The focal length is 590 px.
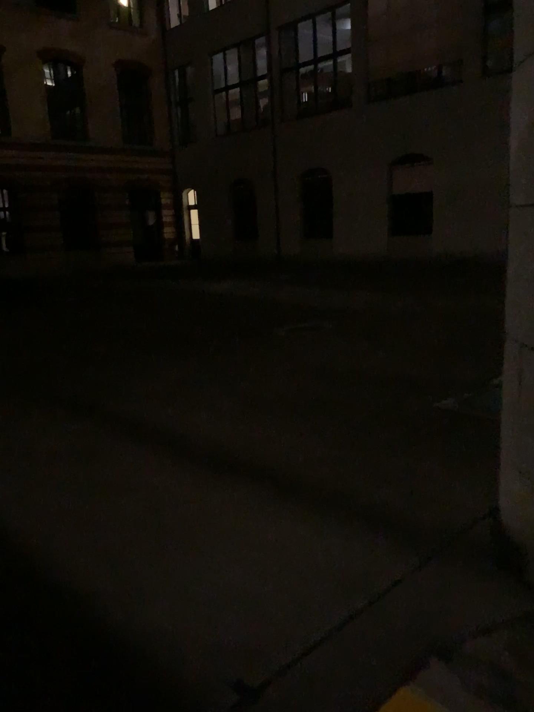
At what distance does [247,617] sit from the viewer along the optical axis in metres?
2.22

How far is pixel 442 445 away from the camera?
3744mm

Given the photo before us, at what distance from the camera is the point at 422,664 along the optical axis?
1931 millimetres

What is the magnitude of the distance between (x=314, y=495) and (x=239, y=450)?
34.9 inches

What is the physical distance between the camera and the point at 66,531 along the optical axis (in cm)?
303

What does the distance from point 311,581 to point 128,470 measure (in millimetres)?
1727

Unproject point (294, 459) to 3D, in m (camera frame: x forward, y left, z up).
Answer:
(3.76, -0.18, -0.70)

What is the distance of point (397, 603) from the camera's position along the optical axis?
224 cm

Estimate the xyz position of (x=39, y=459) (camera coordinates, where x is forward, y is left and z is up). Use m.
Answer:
(4.08, 1.56, -0.76)

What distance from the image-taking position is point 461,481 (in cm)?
322

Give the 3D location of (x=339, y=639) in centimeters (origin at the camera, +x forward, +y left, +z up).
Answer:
(207, -26, -102)

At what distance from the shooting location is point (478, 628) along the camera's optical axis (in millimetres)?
2076

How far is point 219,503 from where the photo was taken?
320 cm

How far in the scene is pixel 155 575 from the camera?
2.55m
